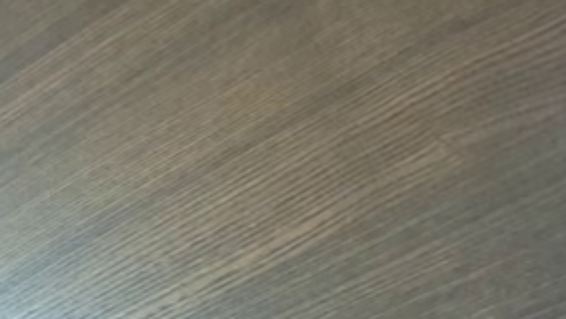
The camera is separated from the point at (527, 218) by 0.266 m.
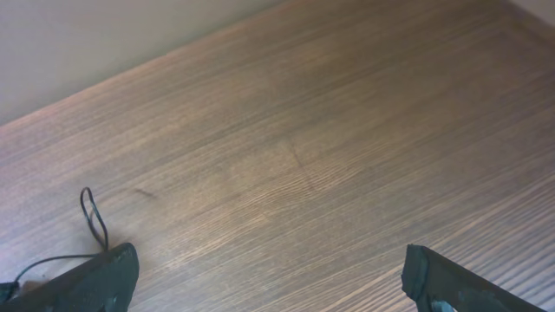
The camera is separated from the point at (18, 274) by 0.372 m.
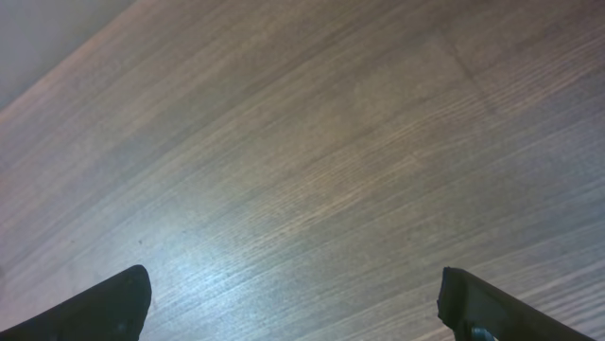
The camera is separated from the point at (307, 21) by 0.327 m.
